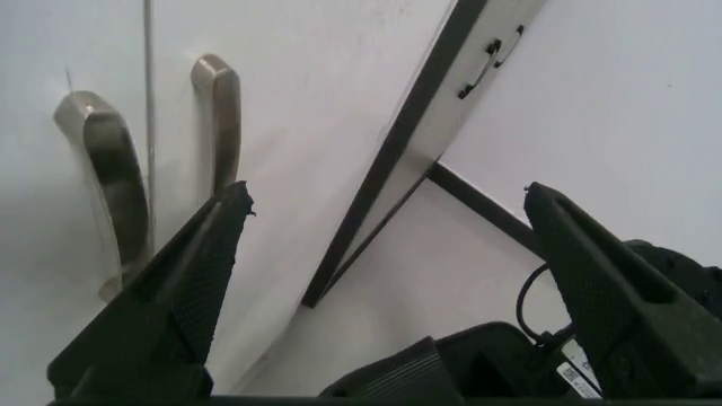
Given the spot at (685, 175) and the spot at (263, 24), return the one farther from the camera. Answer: The spot at (685, 175)
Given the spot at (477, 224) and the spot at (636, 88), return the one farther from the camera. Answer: The spot at (477, 224)
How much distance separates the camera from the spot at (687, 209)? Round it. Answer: 98 cm
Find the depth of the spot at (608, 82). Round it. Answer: 97 cm
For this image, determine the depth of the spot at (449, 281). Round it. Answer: 112 cm
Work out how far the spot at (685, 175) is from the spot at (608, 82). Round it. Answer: 33 cm
